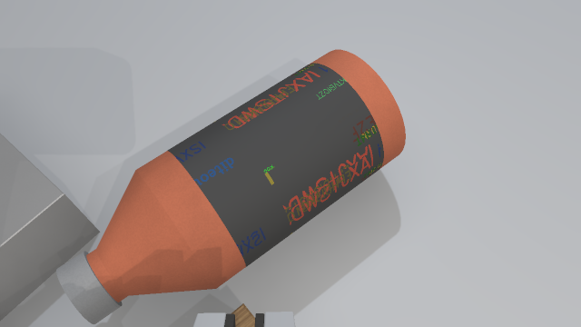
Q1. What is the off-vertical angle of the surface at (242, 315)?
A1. 89 deg.

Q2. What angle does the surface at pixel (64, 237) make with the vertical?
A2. 0 deg.

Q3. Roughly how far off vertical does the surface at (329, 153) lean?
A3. 43 deg.

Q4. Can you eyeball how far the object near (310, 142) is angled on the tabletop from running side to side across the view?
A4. 37 deg.

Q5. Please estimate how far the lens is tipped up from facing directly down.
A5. 34 deg.

